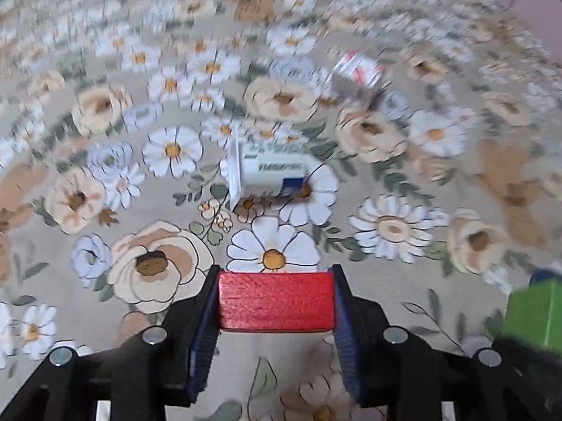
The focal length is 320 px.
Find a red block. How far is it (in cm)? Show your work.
Location: (255, 302)
Opposite edges: (275, 332), (276, 273)
Span in pixels = √((276 - 275)² + (332 - 273)²) = 59 px
Physical span ≈ 2.0 cm
Distance = focal length · physical span / span in pixels = 320 · 2.0 / 59 = 10.8 cm
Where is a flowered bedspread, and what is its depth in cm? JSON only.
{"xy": [48, 200], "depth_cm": 28.8}
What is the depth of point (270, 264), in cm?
27.3
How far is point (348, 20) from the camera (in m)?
0.511
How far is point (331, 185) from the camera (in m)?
0.319
